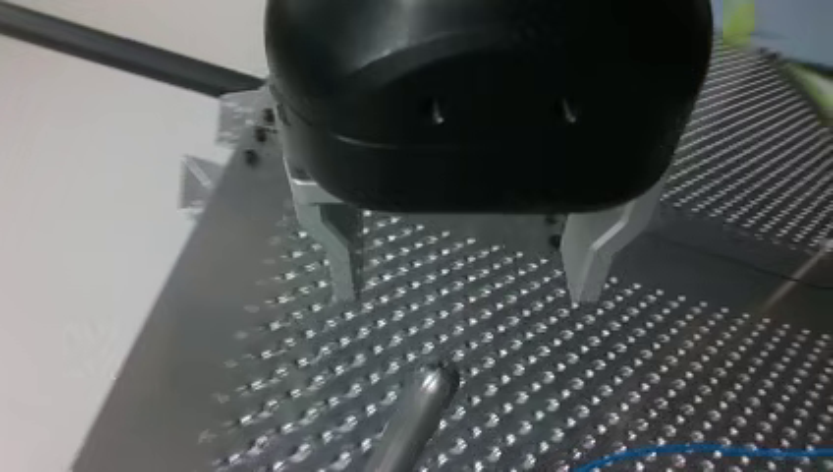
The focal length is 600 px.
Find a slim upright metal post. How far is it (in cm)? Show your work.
Pixel: (419, 400)
Endpoints: (395, 409), (434, 431)
Size in the image = √((434 - 395)² + (431 - 409)²) = 45 px
True size ≈ 1.2 cm
Distance from the camera = focal length · true size / size in the image = 600 · 1.2 / 45 = 16.0 cm
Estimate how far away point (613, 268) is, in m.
0.477
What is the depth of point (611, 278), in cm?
46.8
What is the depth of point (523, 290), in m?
0.425
